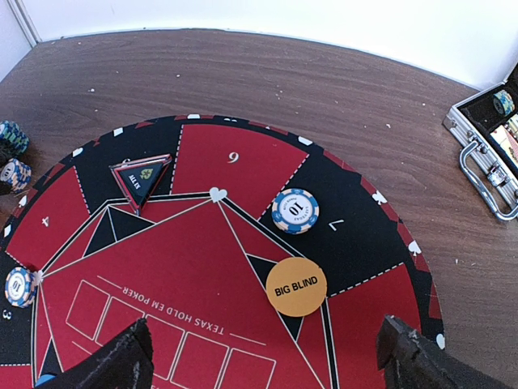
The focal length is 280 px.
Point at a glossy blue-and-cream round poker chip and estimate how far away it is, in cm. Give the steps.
Position in the image: (295, 210)
Endpoints: (272, 211), (319, 211)
Apparent span = 319 − 272 = 47 px
Real span ≈ 4.0 cm
Distance from the camera = focal length × real span / apparent span = 280 × 4.0 / 47 = 23.8 cm
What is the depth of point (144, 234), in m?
0.230
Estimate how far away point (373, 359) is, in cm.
17.9
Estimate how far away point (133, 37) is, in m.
0.407
